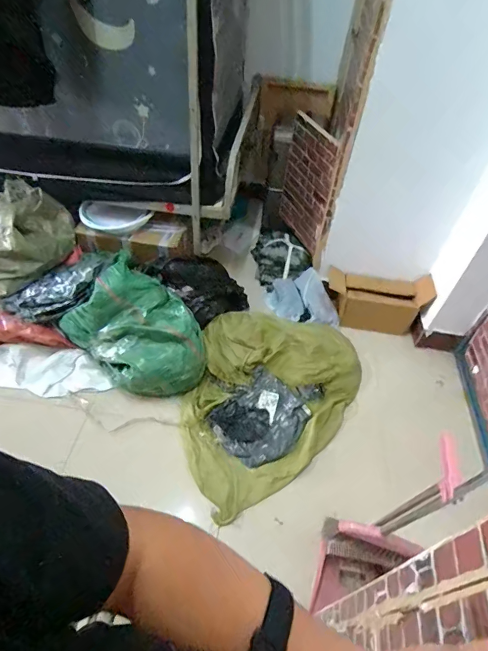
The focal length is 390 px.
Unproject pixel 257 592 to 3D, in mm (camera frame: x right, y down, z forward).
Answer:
(11, 220, 322)

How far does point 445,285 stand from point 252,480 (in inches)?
47.45

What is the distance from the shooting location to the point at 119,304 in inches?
59.61

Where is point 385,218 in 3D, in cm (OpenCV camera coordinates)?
(65.6, -49.4, 181.1)

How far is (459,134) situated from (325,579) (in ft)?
5.53

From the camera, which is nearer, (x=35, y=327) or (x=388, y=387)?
(x=35, y=327)

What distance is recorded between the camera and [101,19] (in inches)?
54.12

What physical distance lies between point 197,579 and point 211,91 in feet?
5.42

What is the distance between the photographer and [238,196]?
2.38 m

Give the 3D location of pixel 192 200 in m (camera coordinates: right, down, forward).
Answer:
(-0.233, -0.561, 1.764)

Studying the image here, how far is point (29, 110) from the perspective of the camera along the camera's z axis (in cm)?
165.4

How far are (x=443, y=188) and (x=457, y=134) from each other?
211mm

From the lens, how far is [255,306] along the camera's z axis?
2041 mm

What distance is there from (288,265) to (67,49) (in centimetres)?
131.5

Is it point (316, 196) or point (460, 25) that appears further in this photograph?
point (316, 196)

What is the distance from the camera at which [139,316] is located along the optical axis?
157.2 centimetres

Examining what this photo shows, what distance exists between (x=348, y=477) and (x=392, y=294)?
34.89 inches

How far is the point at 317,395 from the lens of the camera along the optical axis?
1.59m

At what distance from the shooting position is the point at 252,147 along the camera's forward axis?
2.23 metres

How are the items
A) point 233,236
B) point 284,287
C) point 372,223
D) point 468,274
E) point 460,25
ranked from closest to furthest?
point 460,25 → point 468,274 → point 372,223 → point 284,287 → point 233,236

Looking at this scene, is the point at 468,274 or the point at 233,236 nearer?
the point at 468,274

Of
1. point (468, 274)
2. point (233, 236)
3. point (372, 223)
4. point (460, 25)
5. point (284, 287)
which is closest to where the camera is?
point (460, 25)

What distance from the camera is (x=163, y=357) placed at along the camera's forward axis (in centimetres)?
150.4
